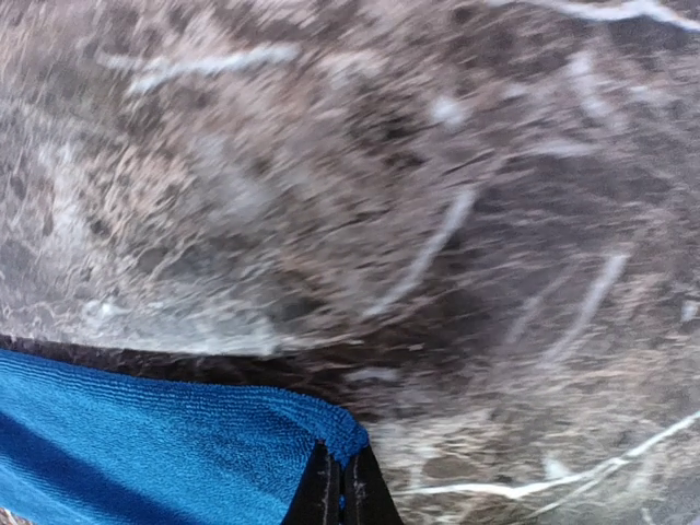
Q1. Estimate the real-world distance between the spot at pixel column 457, row 133 and the spot at pixel column 293, row 124. Answer in centimetres.
A1. around 4.0 centimetres

Q2. Work out how far the spot at pixel column 476, row 139 is from the camera's viewpoint. Answer in centimetres.
A2. around 8.4 centimetres

Q3. What's the depth of the spot at pixel column 451, row 361 in this frame? Answer in centimetres.
A3. around 9.9 centimetres

